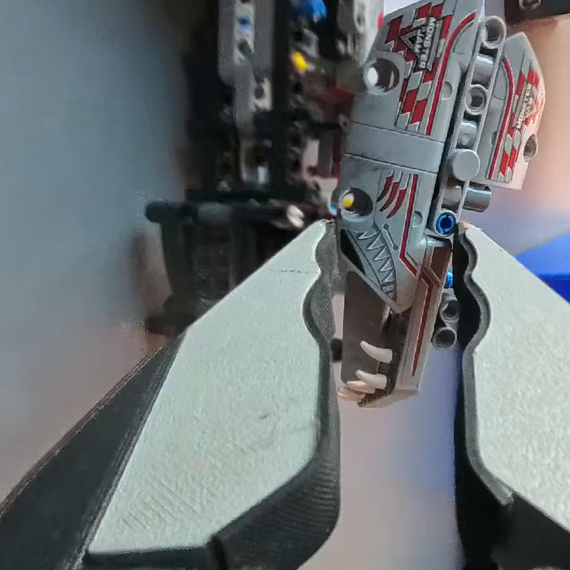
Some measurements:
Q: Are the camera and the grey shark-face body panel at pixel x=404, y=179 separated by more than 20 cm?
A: no
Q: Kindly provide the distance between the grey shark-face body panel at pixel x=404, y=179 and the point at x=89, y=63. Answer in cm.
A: 11.9 cm or so.
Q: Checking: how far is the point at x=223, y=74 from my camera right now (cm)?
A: Around 19.9 cm.
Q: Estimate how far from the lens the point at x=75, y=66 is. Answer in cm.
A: It's about 19.7 cm away.
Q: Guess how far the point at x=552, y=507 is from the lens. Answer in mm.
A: It's roughly 62 mm from the lens.
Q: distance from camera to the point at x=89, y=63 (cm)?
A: It's about 20.0 cm away.
